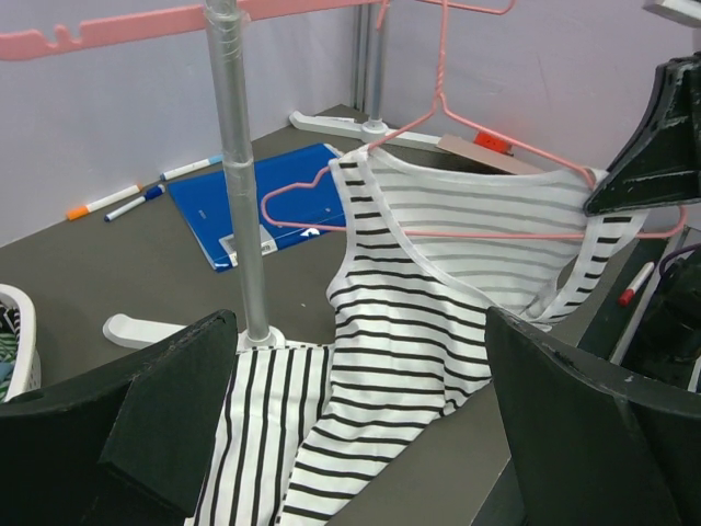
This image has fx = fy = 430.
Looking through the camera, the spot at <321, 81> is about 37.7 inches away.
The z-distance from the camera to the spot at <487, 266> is 16.5 inches.
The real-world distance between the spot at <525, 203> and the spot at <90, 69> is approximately 24.2 inches.
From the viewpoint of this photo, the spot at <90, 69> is 23.7 inches away.
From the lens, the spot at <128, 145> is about 27.3 inches away.
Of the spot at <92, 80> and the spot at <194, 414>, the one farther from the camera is the spot at <92, 80>.
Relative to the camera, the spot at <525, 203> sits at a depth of 15.0 inches.
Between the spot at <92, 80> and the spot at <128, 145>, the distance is 4.3 inches.
